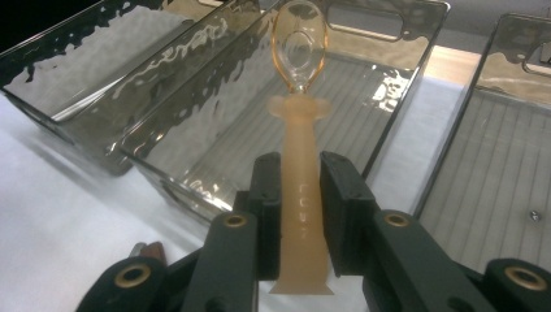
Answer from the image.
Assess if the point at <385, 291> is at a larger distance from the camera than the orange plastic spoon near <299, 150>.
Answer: no
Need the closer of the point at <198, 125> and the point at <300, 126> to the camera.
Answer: point at <300, 126>
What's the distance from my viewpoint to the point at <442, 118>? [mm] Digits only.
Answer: 273
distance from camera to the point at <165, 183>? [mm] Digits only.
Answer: 176
